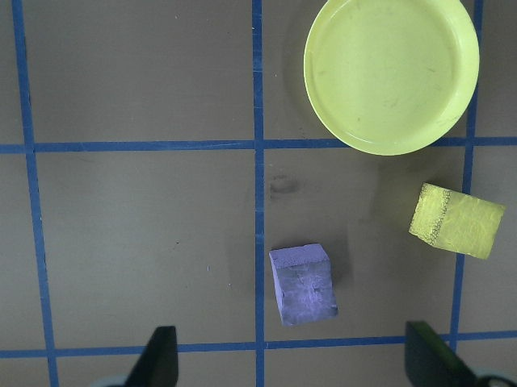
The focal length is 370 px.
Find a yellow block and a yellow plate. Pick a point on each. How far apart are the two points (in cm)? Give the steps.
Yellow block: at (456, 220), depth ~ 36.8 cm
Yellow plate: at (392, 74), depth ~ 39.7 cm
Gap across the image ~ 16.3 cm
Depth gap = 39.7 - 36.8 = 2.9 cm
Distance = sqrt(gap across the image**2 + depth gap**2) = sqrt(16.3**2 + 2.9**2) = 16.6 cm
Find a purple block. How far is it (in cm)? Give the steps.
Position in the image: (303, 284)
Edge pixels: (297, 246), (309, 322)
Size in the image = sqrt((309 - 297)**2 + (322 - 246)**2) = 77 px
True size ~ 8.2 cm
Depth = focal length * true size / size in the image = 370 * 8.2 / 77 = 39.4 cm
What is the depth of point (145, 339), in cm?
43.4
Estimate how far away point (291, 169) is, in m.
0.41
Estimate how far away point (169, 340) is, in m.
0.13
